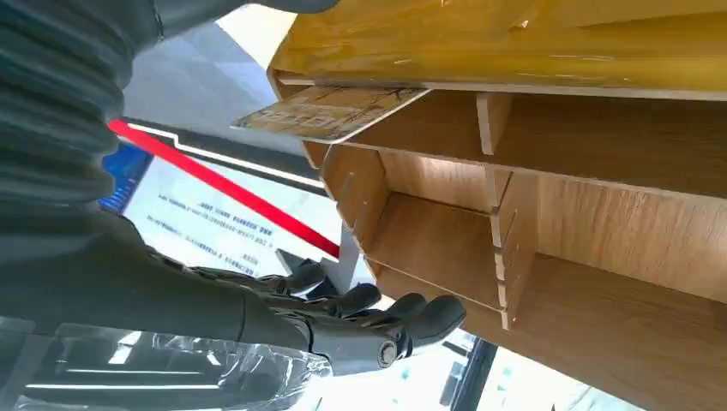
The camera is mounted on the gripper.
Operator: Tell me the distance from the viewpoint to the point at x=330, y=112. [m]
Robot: 0.120
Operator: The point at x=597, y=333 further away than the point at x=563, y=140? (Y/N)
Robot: Y.
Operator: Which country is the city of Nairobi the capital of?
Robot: Nairobi is the capital of Kenya.
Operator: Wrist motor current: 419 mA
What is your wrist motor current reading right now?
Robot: 419 mA
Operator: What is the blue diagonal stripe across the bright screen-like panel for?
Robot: The diagonal stripe is red, not blue.
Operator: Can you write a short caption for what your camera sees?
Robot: A dark robotic hand reaches beside a wooden shelf unit with open compartments.
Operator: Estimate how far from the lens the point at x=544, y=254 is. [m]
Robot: 0.219
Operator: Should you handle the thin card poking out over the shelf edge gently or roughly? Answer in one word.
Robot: Gently
